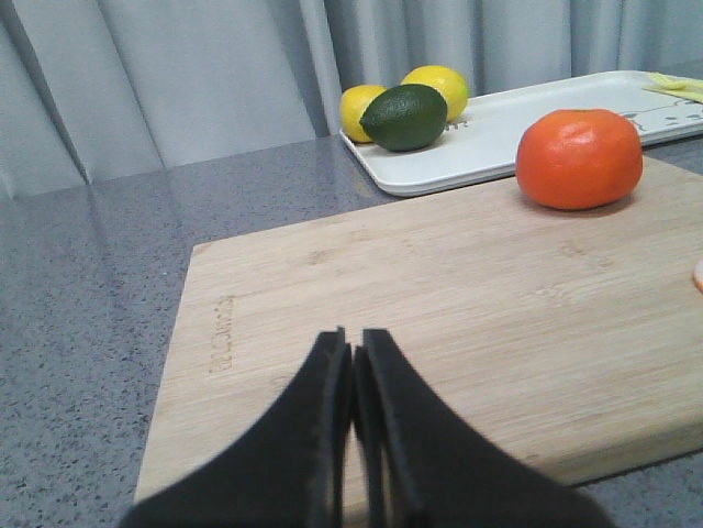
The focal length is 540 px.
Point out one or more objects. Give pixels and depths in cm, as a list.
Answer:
- white tray (505,125): 57.4 cm
- wooden cutting board (439,285): 27.0 cm
- orange (579,157): 30.1 cm

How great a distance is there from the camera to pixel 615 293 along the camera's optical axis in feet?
0.79

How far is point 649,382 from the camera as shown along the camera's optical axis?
188 millimetres

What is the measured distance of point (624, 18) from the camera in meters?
0.71

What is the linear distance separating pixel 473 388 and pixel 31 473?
0.18 metres

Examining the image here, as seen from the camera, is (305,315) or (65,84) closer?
(305,315)

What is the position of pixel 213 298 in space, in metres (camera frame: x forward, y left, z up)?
(0.294, 0.076, -0.032)

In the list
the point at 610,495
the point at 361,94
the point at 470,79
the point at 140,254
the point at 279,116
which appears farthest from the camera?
the point at 470,79

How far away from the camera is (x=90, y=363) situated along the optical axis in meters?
0.29

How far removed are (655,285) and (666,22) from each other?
66.9cm

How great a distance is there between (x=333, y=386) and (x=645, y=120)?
52.1 centimetres

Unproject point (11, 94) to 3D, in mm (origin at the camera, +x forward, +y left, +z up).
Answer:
(583, 366, 156)

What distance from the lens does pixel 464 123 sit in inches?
24.08

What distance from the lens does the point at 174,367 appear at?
9.45 inches

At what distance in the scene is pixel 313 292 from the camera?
28.3 centimetres

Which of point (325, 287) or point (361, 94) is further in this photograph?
point (361, 94)

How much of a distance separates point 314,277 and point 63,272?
0.744ft

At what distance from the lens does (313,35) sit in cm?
64.4
